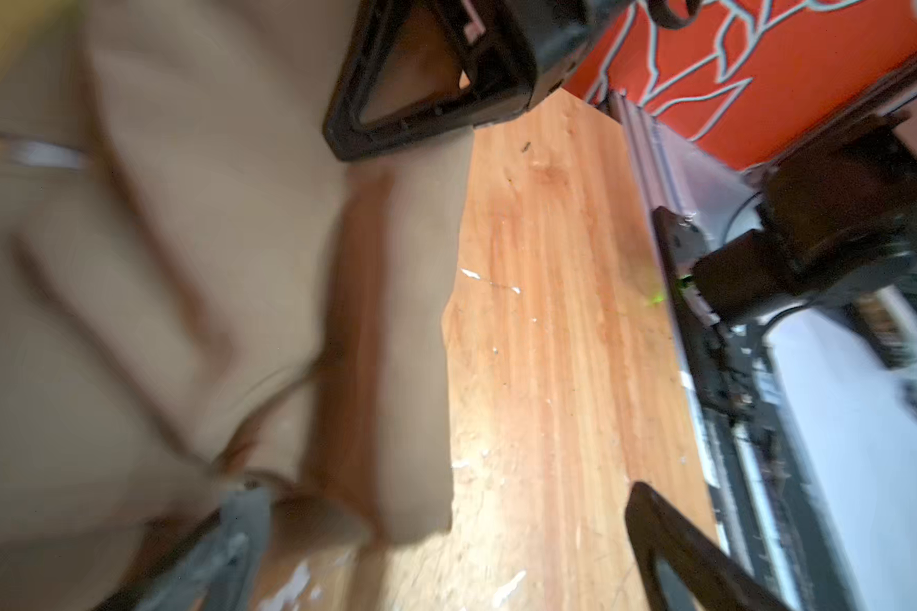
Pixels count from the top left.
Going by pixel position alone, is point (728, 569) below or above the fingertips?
below
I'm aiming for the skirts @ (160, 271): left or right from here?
left
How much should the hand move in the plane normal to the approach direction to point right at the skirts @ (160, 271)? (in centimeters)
8.9 left / 4.7 up
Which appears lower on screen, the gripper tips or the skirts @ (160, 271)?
the gripper tips
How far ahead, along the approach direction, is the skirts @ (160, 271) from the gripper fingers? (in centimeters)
3.8
